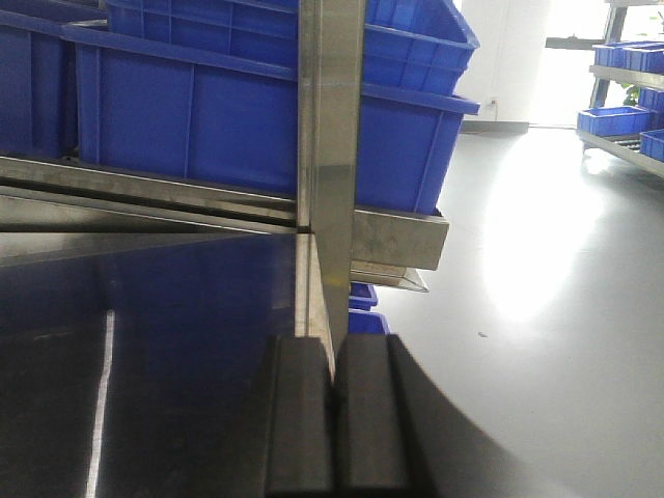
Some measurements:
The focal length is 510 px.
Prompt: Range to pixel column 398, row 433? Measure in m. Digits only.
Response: 0.085

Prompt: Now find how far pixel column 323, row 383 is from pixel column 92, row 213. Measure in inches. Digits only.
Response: 21.6

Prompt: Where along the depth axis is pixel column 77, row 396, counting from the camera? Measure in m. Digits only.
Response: 0.326

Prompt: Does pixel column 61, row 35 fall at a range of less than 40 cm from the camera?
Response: No.

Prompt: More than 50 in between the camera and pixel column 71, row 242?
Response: No.

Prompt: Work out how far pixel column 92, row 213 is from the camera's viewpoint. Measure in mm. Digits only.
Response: 574

